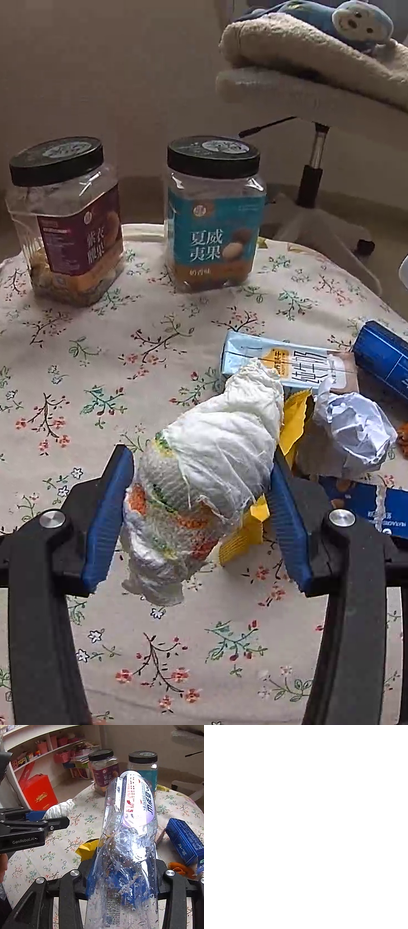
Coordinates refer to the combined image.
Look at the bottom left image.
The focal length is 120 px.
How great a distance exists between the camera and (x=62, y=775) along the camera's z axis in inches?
53.82

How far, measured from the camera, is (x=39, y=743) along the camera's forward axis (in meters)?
0.840

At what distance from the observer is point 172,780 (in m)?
0.955

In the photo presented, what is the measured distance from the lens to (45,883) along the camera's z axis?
72 mm

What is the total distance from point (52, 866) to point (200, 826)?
45.0 centimetres

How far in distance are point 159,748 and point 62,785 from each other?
3.773ft

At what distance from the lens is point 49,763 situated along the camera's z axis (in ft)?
3.752

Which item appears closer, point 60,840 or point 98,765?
point 60,840

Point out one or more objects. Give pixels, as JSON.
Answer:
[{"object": "clear plastic water bottle", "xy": [129, 830]}]

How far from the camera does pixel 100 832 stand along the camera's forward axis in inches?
13.20

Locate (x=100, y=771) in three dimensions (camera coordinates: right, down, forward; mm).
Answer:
(-11, -190, 381)

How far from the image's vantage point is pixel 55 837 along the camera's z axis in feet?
1.183

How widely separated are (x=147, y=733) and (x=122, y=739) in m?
0.288

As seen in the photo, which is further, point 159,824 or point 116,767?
point 116,767

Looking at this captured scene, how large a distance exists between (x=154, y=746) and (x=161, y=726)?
0.816 ft

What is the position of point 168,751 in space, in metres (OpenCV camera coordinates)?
(0.612, -0.738, 0.857)

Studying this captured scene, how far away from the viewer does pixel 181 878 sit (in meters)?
0.065

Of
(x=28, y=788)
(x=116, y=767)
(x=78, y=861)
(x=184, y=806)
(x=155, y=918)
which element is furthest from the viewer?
(x=28, y=788)
